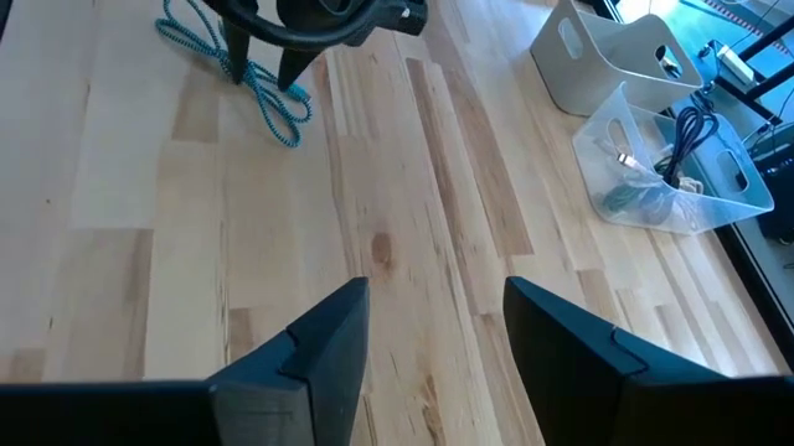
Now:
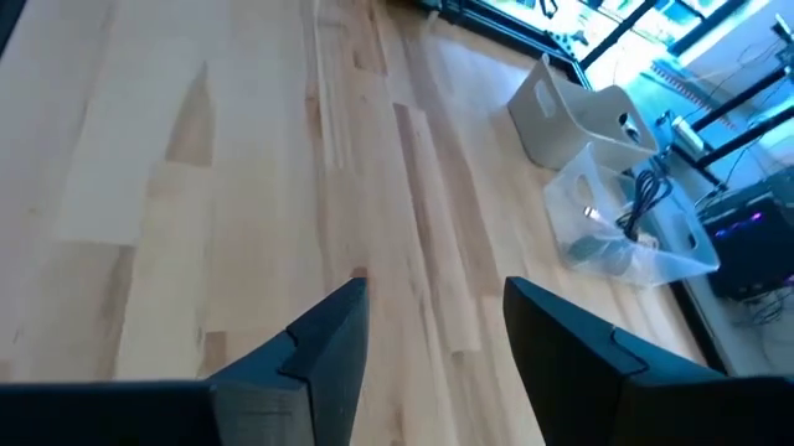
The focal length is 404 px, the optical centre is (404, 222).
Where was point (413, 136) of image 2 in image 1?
[429, 92]
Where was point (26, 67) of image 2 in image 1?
[24, 55]
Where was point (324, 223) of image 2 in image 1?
[340, 191]
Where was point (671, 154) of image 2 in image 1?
[716, 88]
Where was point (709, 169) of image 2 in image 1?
[759, 101]
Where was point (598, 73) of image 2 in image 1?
[631, 5]
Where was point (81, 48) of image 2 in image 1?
[76, 30]
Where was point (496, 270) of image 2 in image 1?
[525, 227]
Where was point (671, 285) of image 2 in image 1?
[718, 231]
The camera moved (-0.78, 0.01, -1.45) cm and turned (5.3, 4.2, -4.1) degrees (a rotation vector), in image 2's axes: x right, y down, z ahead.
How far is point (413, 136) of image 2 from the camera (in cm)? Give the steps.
Same point in image 1: (429, 92)
Lens distortion: small
With the camera's turn undone = (429, 92) rotated by (-5.3, -4.2, 4.1) degrees = (407, 133)
Disparity in x = 407 − 413 = -6 px, too small to triangulate
Estimated depth ≈ 44.7 cm
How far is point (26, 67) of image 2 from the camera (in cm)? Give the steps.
Same point in image 1: (24, 55)
Lens distortion: small
With the camera's turn undone = (24, 55) rotated by (-5.3, -4.2, 4.1) degrees = (-7, 58)
Disparity in x = -7 − 26 = -33 px
Pixels from centre = -7 − 404 = -411 px
Depth = (focal length × move right − pixels from centre × move ahead) / disparity = (404 × (-0.78) − (-411) × (-1.45)) / (-33) = (-315.12 − 595.95) / (-33) = -911.07 / (-33) = 27.6 cm
